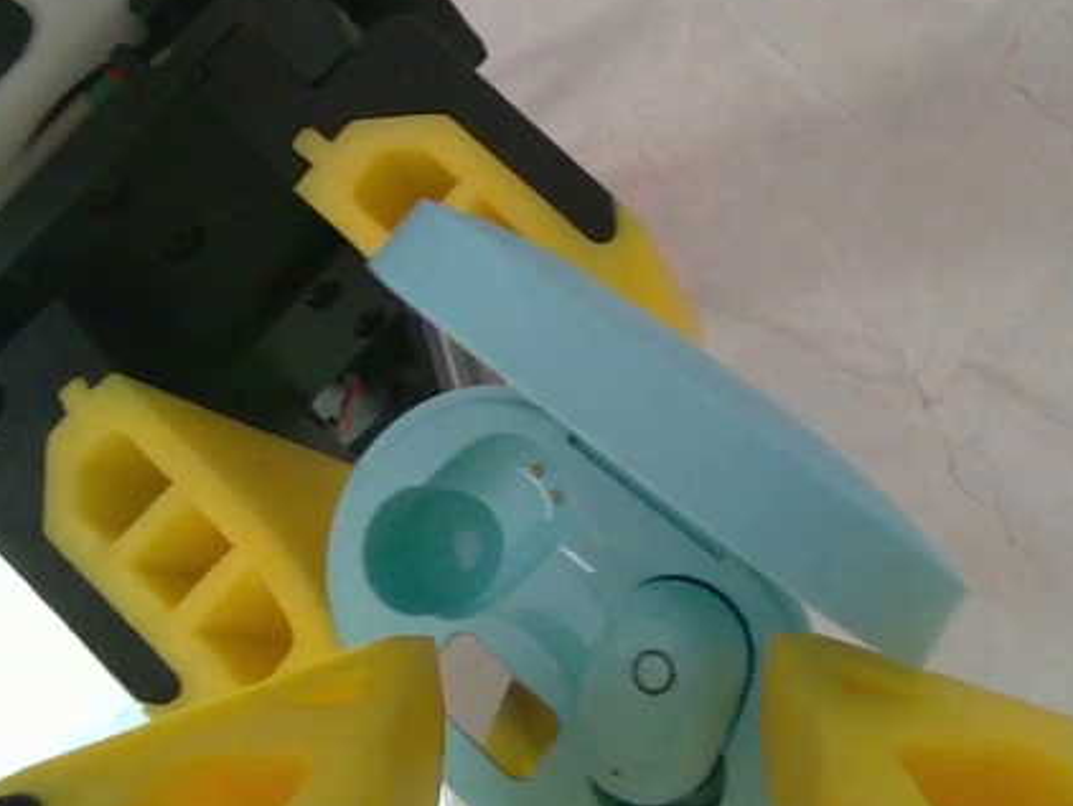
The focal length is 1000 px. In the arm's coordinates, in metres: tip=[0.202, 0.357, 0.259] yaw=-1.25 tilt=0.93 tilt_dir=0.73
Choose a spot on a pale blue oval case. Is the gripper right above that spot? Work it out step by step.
Pale blue oval case: pixel (616, 517)
Where the gripper would land: (614, 688)
Error right in the picture ≈ -0.001 m
Error up in the picture ≈ 0.016 m
Picture right, in the arm's axes = (cos(yaw), sin(yaw)) = (cos(-1.25), sin(-1.25)) = (0.315, -0.949)
Picture up, in the arm's axes = (-sin(yaw), cos(yaw)) = (0.949, 0.315)
Move = error right × picture right + error up × picture up = -0.001 × (0.315, -0.949) + 0.016 × (0.949, 0.315) = (0.015, 0.006) m
Target = tip + move = (0.202, 0.357) + (0.015, 0.006) = (0.217, 0.363) m
Distance to move = √(0.015² + 0.006²) = 0.016 m
Lined up (within 0.02 m)? 0.016 < 0.02, so yes
